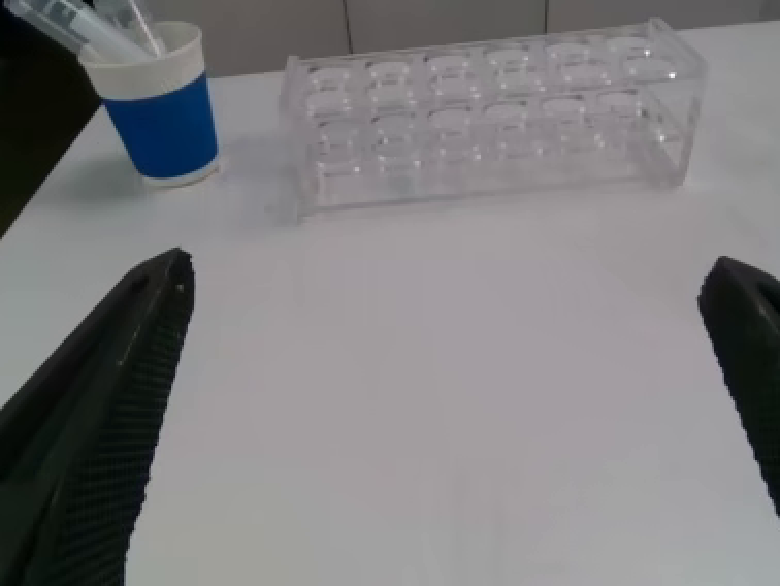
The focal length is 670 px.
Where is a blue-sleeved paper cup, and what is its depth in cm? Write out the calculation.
Position in the image: (151, 91)
Endpoints: (146, 62), (188, 183)
Apparent size = √((188 - 146)² + (183 - 62)²) = 128 px
Physical size ≈ 8.5 cm
Depth = focal length × physical size / apparent size = 670 × 8.5 / 128 = 44.5 cm
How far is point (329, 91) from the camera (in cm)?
39.9
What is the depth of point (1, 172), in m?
2.239
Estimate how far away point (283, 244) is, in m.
0.399
